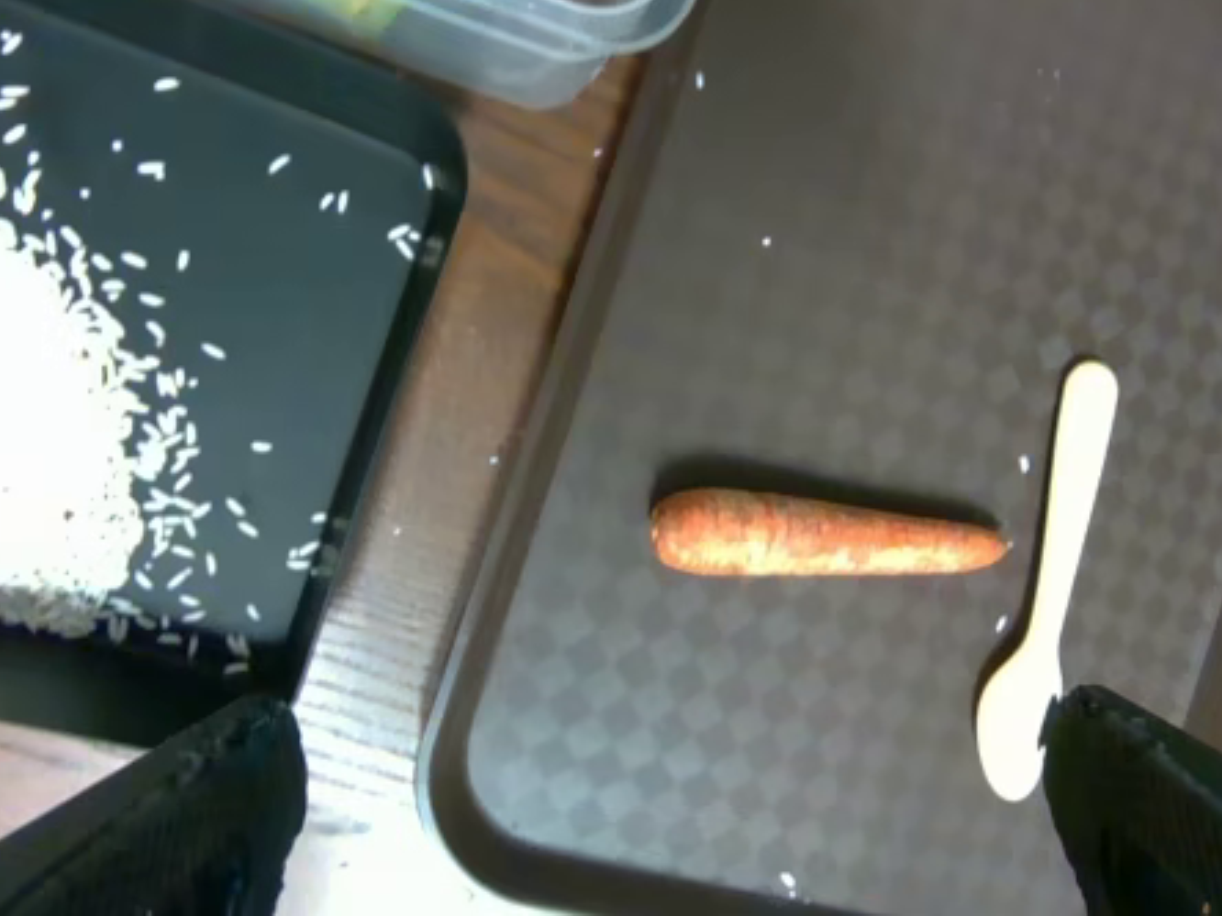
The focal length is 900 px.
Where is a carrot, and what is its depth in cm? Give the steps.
Pixel: (730, 532)
Edges: (829, 504), (829, 573)
Apparent span = 573 - 504 = 69 px
Real span ≈ 2.3 cm
Depth = focal length · real span / apparent span = 900 · 2.3 / 69 = 30.0 cm
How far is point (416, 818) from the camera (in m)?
0.29
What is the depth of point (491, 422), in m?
0.29
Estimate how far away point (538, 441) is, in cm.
28.7
